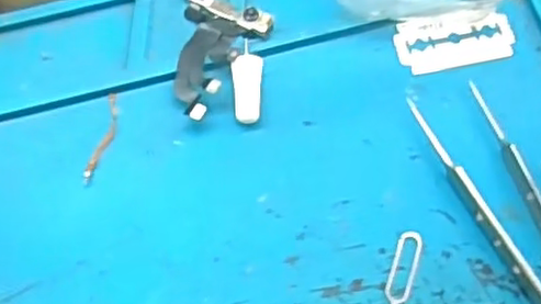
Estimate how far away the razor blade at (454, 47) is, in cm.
26.4
